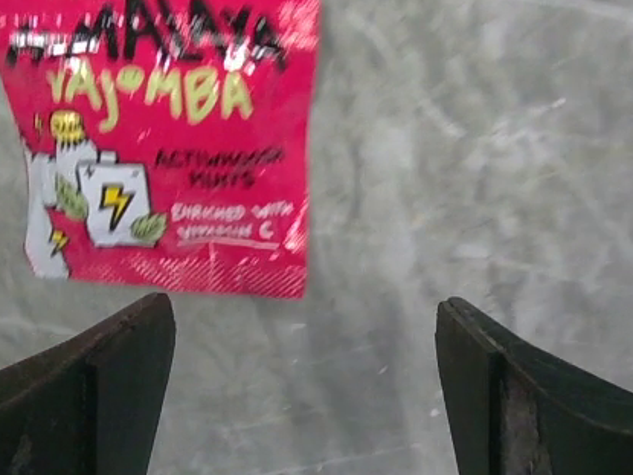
Measured left/right from the fingertips, the red-pink snack packet located at (151, 34) sits 1.7in to the left.
